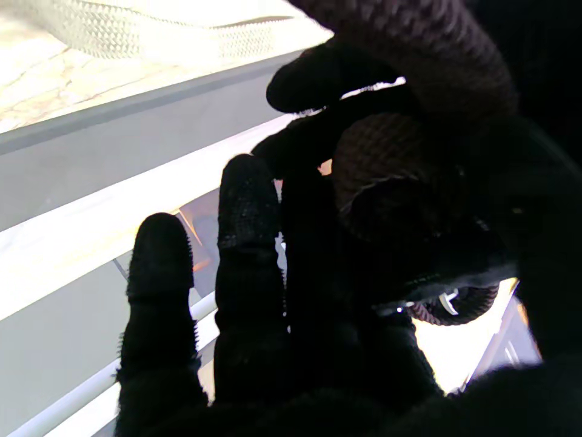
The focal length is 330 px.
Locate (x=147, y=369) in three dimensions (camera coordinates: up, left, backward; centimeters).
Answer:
(-4.5, 4.2, -10.1)

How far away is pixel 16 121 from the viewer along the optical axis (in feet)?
1.059

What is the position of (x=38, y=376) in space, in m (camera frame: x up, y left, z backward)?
(-0.140, 0.224, -0.307)

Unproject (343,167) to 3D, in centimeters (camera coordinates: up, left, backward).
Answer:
(1.6, -1.6, -10.1)

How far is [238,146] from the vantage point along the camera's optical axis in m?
0.451

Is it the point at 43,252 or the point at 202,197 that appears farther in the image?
the point at 202,197

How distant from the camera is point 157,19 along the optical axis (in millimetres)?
265

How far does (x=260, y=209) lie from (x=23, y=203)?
0.336m

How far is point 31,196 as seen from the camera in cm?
33.5

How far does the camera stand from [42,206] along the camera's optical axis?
13.25 inches

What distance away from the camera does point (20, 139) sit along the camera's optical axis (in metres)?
0.341

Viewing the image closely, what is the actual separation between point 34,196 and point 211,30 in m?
0.234

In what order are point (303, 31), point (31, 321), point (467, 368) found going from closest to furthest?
point (31, 321) < point (303, 31) < point (467, 368)

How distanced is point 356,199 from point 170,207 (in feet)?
1.088

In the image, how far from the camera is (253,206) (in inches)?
3.97

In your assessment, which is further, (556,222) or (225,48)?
(225,48)

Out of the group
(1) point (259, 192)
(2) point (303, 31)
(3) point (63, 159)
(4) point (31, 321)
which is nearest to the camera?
(1) point (259, 192)

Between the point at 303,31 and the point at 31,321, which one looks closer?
the point at 31,321

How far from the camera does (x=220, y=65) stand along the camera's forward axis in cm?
44.3

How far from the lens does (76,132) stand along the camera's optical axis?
1.203 feet

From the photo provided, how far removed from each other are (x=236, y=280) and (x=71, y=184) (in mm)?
329
